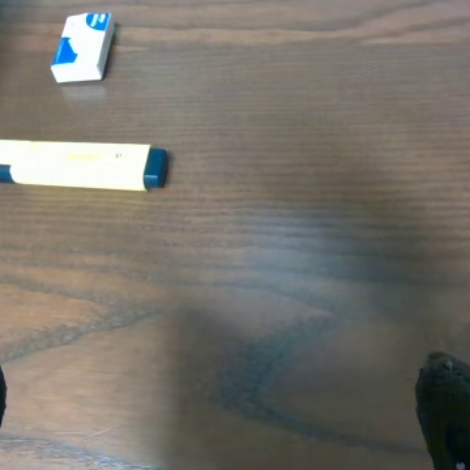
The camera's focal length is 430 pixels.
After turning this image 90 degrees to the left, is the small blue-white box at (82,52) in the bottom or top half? bottom
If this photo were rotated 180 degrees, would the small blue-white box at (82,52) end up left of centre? no
